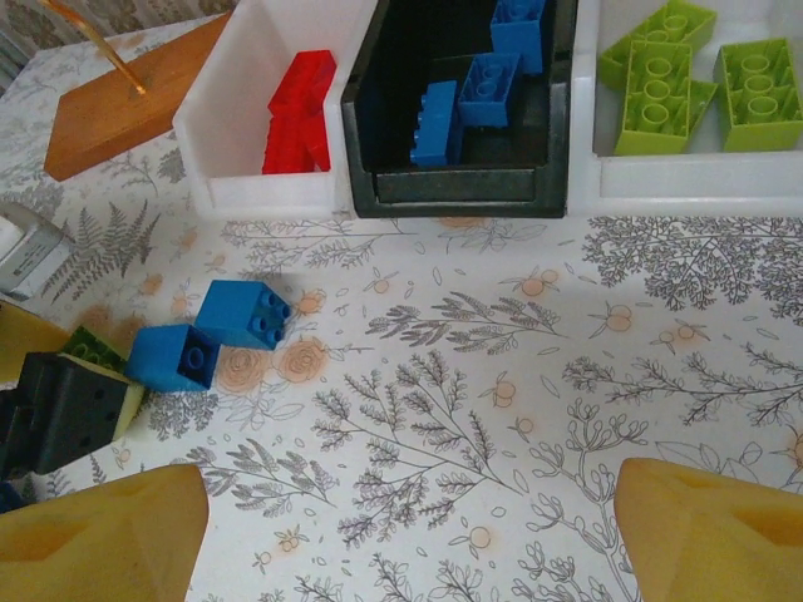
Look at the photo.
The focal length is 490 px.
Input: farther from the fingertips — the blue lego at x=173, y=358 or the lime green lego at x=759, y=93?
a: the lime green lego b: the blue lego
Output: a
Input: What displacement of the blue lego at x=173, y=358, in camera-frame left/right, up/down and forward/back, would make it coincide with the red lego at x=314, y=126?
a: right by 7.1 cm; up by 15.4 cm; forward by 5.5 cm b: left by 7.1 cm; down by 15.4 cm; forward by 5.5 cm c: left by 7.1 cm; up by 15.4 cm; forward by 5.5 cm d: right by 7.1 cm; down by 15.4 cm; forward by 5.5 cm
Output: a
